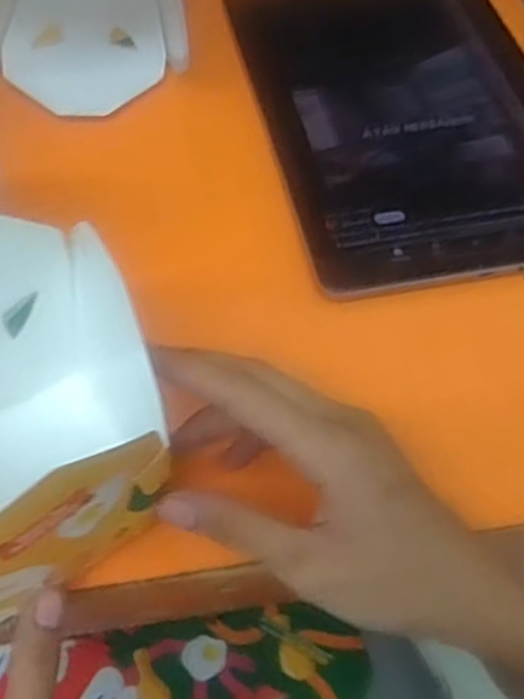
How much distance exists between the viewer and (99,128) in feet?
1.50

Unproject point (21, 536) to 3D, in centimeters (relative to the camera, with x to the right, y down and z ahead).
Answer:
(-7.3, 5.6, 23.5)

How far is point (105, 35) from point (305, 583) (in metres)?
0.36

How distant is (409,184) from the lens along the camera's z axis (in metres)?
0.43

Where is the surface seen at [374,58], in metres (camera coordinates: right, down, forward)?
(0.065, -0.174, 0.482)

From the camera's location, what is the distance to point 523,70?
0.48 m

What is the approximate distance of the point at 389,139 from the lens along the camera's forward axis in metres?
0.45

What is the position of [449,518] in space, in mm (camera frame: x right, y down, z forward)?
(69, 63, 312)

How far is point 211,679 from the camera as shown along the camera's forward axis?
53.0cm

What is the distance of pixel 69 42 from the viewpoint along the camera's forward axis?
478 mm

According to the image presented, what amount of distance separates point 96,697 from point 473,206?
379 millimetres

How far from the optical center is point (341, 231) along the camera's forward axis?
16.23 inches

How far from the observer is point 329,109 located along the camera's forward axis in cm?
45.8

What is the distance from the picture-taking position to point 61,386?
14.02 inches

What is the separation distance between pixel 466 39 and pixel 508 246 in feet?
0.52
